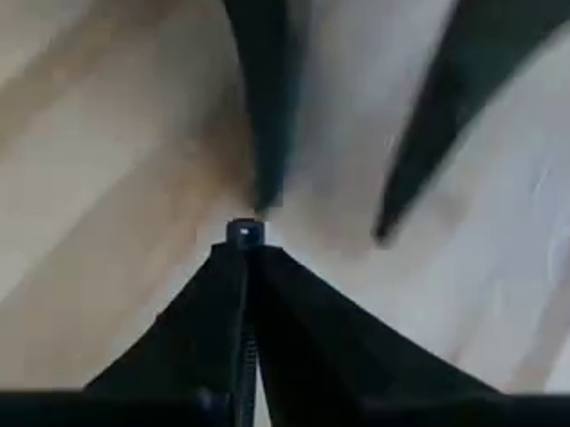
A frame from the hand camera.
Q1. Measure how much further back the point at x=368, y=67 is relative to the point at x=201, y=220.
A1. 33 millimeters

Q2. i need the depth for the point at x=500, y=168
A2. 205 millimeters

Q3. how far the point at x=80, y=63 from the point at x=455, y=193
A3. 126 millimeters

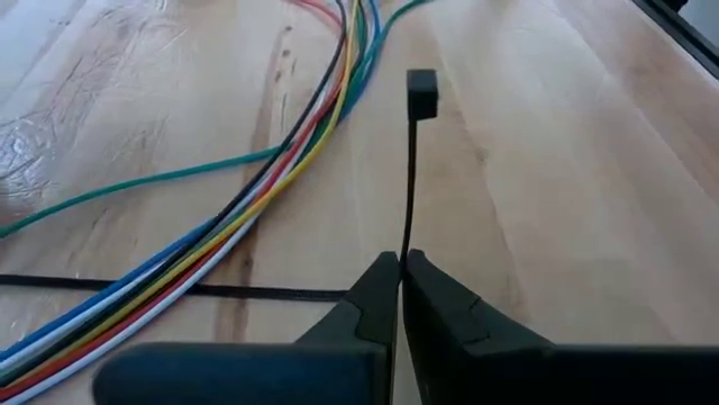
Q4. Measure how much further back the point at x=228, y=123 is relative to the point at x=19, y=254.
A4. 40 millimeters

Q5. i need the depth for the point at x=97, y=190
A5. 147 millimeters

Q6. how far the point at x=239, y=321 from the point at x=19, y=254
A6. 87 millimeters

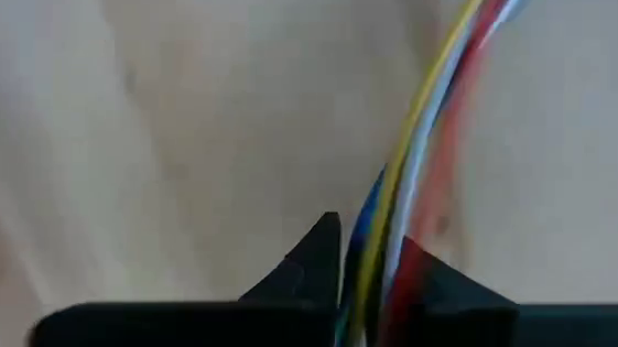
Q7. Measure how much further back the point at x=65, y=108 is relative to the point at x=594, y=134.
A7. 34 millimeters

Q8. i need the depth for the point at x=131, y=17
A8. 110 millimeters

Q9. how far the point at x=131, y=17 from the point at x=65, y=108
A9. 41 millimeters

